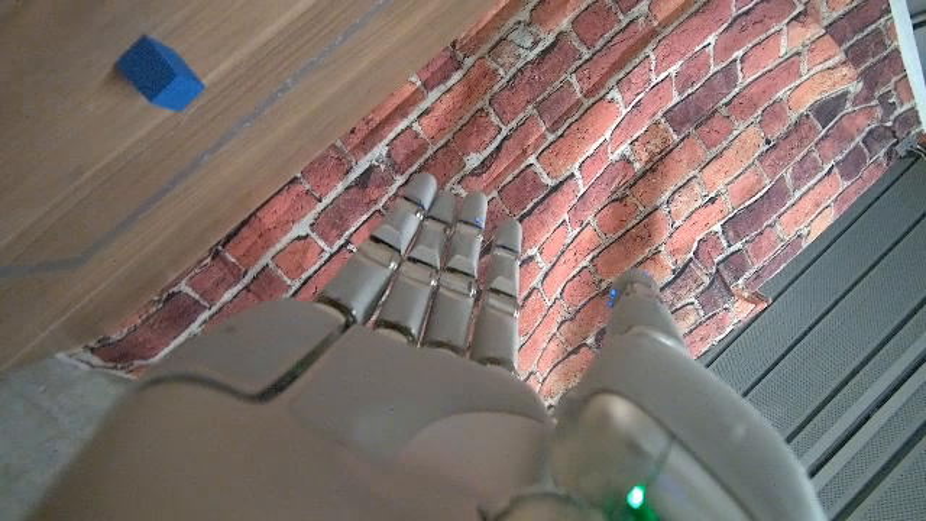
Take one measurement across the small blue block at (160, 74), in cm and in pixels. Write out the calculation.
Actual span ≈ 3.3 cm
Edges: (141, 95), (179, 55)
Span in the image = √((179 − 141)² + (95 − 55)²) = 55 px
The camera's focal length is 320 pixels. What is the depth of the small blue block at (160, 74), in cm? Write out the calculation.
Distance = focal length × actual span ÷ span in the image = 320 × 3.3 ÷ 55 = 19.2 cm
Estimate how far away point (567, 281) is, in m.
0.742
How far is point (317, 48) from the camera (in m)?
0.324
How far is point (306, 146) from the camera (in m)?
0.510
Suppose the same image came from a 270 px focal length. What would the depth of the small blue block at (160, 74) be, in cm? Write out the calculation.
Distance = focal length × actual span ÷ span in the image = 270 × 3.3 ÷ 55 = 16.2 cm
